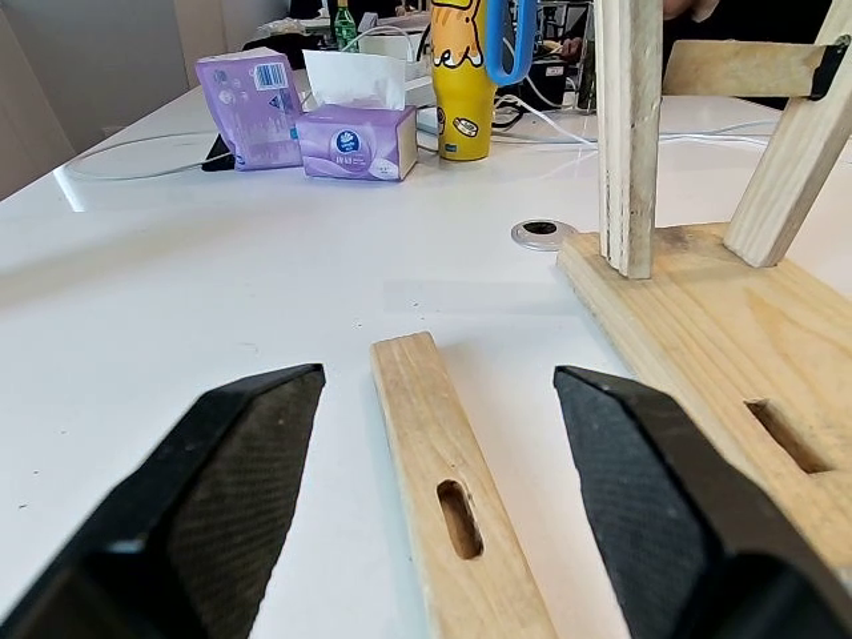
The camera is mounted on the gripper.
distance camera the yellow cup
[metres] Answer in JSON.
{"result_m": 0.468}
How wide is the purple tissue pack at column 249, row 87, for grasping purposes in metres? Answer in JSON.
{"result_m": 0.096}
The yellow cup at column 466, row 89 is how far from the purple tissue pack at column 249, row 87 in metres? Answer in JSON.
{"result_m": 0.242}
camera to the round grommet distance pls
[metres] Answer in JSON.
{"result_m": 0.343}
